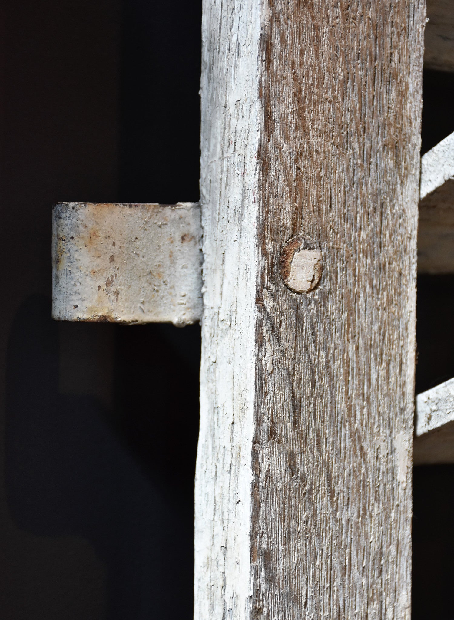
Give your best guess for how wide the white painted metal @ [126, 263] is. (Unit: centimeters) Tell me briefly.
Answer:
Something like 2.8 cm.
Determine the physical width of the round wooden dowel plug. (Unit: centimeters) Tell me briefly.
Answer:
Best guess: 1.3 cm.
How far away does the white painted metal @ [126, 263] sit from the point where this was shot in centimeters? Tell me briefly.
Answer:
15.8 cm from the camera.
